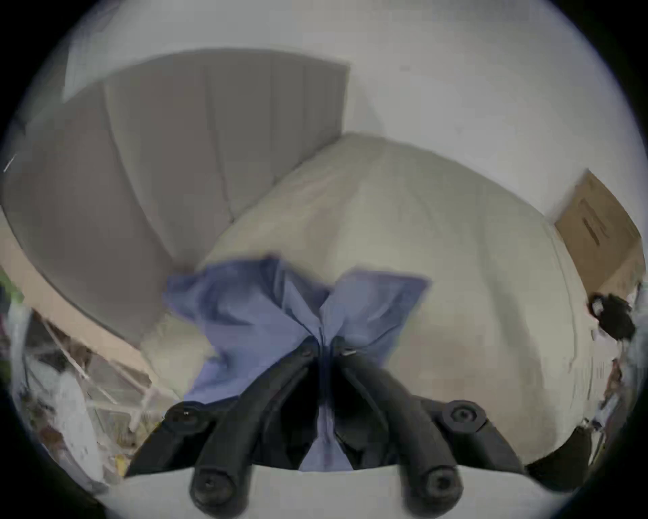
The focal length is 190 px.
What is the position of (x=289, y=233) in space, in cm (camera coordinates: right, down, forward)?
(-7.2, -5.5, 38.2)

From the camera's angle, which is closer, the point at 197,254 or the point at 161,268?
the point at 161,268

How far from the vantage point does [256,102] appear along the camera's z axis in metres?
0.286

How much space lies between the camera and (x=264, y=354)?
9.06 inches

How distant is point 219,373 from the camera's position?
211 mm

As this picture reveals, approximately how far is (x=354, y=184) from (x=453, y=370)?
486 mm

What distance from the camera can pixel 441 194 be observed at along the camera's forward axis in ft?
1.686

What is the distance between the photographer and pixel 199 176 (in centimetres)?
26.4

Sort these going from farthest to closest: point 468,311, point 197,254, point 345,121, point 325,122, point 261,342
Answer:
1. point 345,121
2. point 325,122
3. point 197,254
4. point 468,311
5. point 261,342

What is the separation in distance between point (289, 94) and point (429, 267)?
51.4cm

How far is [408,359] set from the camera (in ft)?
0.781

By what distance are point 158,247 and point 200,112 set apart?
227 millimetres

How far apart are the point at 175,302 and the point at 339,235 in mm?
335

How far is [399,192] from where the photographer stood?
0.494 metres

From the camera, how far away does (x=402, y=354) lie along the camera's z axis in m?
0.243

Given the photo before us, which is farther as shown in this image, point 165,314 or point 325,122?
point 325,122

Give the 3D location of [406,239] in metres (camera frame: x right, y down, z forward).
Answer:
(0.172, -0.045, 0.380)

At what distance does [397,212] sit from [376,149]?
1.479 ft

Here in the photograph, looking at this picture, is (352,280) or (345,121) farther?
(345,121)

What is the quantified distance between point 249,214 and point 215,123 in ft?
0.729

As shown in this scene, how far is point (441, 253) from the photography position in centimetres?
35.9

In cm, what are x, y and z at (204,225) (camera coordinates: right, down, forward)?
(-23.0, -6.7, 31.8)

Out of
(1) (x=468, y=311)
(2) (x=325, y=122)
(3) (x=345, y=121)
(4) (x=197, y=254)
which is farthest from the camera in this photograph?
(3) (x=345, y=121)
